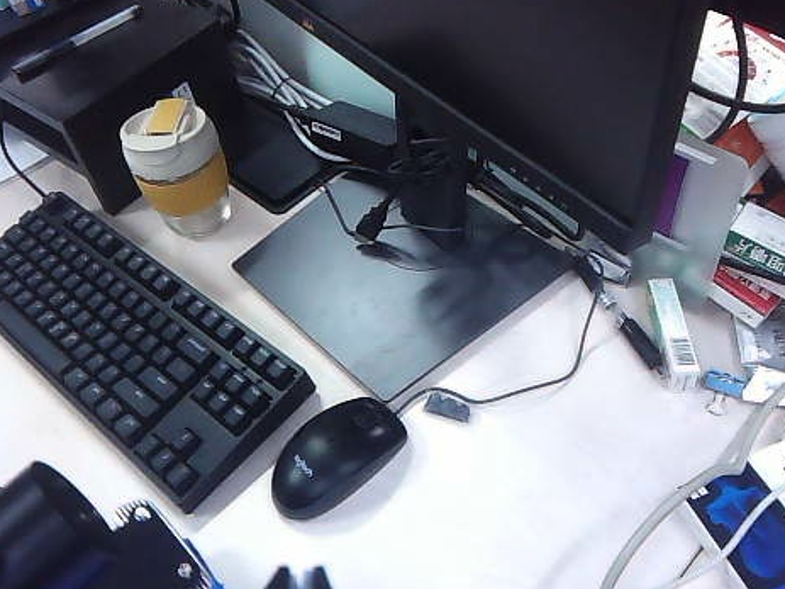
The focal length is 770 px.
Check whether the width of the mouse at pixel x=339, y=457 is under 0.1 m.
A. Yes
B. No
A. Yes
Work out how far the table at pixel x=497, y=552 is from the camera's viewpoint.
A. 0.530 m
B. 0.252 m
A. 0.530 m
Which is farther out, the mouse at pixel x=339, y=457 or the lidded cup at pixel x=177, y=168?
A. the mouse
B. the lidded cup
B. the lidded cup
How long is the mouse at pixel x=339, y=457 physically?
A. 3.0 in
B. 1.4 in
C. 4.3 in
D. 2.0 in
C. 4.3 in
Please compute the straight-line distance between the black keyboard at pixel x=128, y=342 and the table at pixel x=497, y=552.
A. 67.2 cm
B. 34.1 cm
B. 34.1 cm
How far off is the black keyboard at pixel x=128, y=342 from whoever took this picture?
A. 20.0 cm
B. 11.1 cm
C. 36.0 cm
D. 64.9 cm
D. 64.9 cm
